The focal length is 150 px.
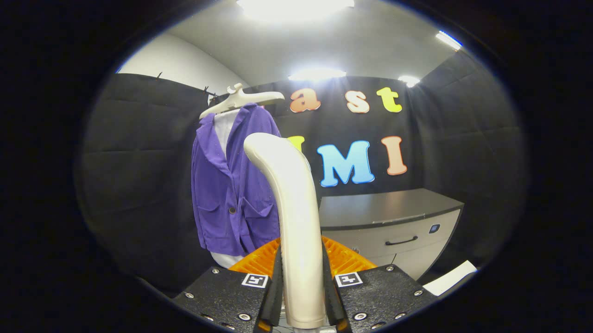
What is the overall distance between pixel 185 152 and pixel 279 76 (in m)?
2.79

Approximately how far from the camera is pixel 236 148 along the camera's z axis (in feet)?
1.45

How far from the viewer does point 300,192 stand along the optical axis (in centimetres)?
11.8

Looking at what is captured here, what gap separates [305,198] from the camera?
11.7 cm

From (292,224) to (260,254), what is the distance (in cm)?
3.9

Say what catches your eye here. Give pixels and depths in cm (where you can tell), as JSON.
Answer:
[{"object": "grey cabinet", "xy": [394, 222], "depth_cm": 34.6}, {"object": "garment steamer", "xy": [292, 217], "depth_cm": 10.8}, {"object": "pale hanger", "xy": [241, 100]}, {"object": "purple jacket", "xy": [227, 184], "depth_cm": 43.2}]

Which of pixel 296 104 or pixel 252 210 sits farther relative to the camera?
pixel 296 104

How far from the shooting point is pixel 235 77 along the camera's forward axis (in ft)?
7.01

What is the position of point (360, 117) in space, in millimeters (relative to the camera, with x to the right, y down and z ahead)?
(417, -450, 953)

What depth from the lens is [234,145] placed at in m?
0.45

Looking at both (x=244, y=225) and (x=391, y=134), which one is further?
(x=391, y=134)

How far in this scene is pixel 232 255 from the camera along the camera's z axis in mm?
400

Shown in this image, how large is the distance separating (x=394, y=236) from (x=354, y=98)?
106.4cm

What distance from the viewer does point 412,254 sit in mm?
318

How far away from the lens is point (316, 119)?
0.99 m

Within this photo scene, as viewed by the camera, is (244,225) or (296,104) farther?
(296,104)

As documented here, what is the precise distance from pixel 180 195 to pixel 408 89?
2002 millimetres

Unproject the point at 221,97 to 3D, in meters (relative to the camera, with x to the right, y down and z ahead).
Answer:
(-0.724, -0.771, 1.066)
